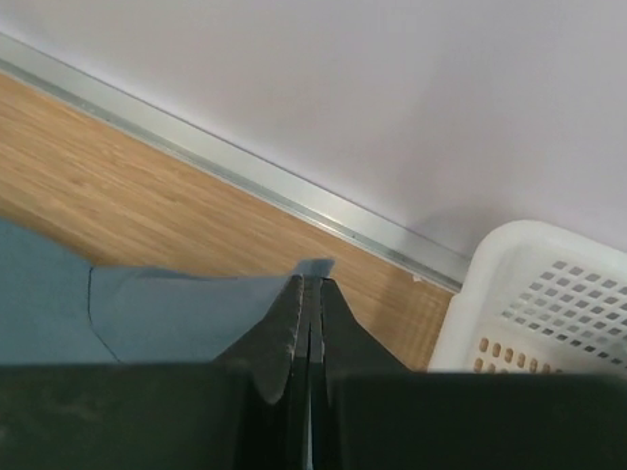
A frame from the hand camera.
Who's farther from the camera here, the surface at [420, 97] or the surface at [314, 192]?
It's the surface at [314, 192].

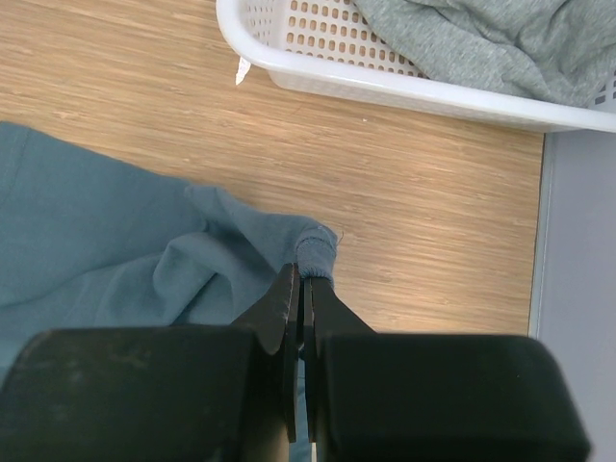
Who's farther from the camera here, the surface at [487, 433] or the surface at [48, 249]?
It's the surface at [48, 249].

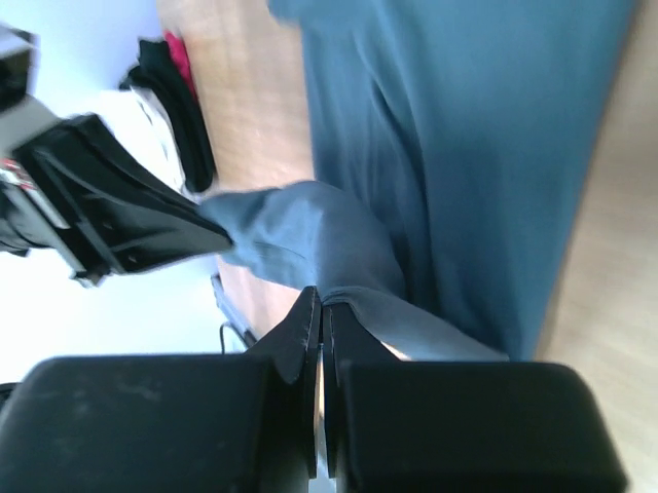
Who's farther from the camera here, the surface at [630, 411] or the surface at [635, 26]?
It's the surface at [630, 411].

